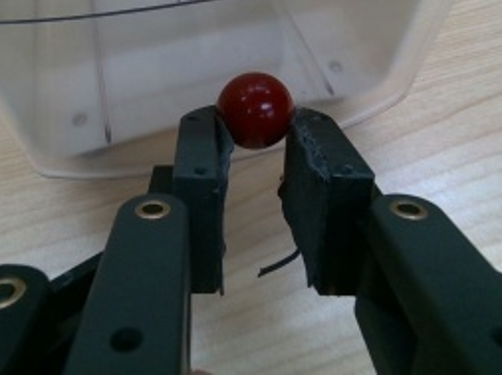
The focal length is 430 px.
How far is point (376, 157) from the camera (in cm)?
15.9
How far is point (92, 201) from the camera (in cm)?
15.3
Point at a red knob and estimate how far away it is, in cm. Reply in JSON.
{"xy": [256, 108], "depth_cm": 10.5}
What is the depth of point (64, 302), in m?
0.068
